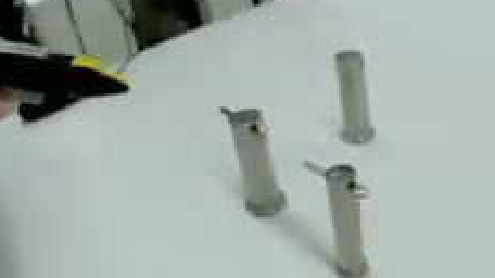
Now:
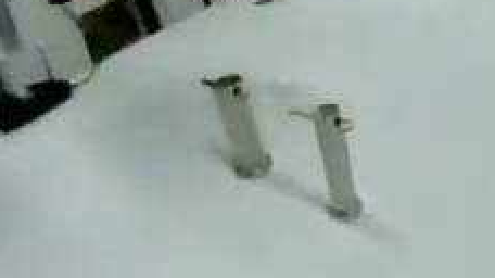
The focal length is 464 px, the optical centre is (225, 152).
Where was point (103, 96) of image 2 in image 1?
[125, 102]
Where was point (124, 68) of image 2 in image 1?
[156, 67]
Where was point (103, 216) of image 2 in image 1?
[108, 233]
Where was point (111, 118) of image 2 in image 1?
[134, 123]
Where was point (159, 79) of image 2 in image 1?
[188, 85]
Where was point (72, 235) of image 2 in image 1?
[76, 249]
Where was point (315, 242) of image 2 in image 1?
out of view
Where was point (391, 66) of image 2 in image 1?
[425, 104]
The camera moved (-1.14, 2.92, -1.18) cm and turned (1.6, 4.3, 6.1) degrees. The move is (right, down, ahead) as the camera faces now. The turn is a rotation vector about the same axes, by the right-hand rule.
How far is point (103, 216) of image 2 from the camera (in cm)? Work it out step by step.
Match in image 1: (108, 233)
Lens distortion: small
With the camera's turn undone = (108, 233) rotated by (-1.6, -4.3, -6.1) degrees = (80, 263)
Parallax in y = 263 - 216 = 47 px
Pixels from centre = 263 - 152 = 111 px
Depth = (focal length * move down - pixels from centre * move ahead) / parallax = (464 * 2.92 - 111 * (-1.18)) / 47 = (1354.88 - (-130.98)) / 47 = 1485.86 / 47 = 31.6 cm
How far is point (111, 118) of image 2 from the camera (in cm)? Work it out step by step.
Match in image 1: (134, 123)
Lens distortion: small
With the camera's turn undone = (134, 123) rotated by (-1.6, -4.3, -6.1) degrees = (95, 147)
Parallax in y = 147 - 118 = 29 px
Pixels from centre = 147 - 152 = -5 px
Depth = (focal length * move down - pixels from centre * move ahead) / parallax = (464 * 2.92 - (-5) * (-1.18)) / 29 = (1354.88 - 5.9) / 29 = 1348.98 / 29 = 46.5 cm
